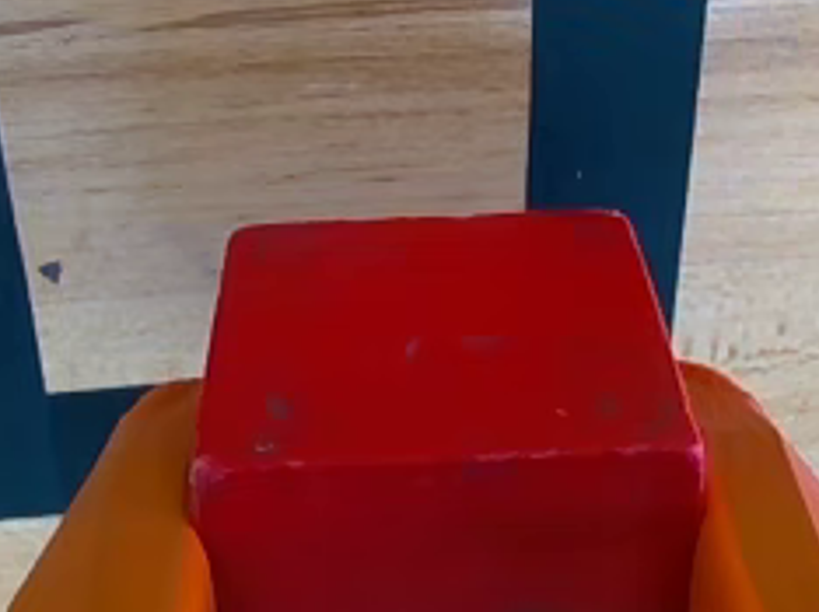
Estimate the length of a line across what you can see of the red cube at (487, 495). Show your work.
Actual size ≈ 4.0 cm
Endpoints: (191, 508), (708, 487)
Size in pixels = √((708 − 191)² + (508 − 487)²) = 517 px
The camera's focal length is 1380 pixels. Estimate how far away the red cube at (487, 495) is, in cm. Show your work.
Distance from the camera = focal length × actual size ÷ size in pixels = 1380 × 4.0 ÷ 517 = 10.7 cm
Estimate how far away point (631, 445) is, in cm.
10.5
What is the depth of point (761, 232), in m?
0.173
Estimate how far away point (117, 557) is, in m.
0.106
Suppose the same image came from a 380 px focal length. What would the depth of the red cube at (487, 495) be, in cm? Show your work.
Distance from the camera = focal length × actual size ÷ size in pixels = 380 × 4.0 ÷ 517 = 2.9 cm
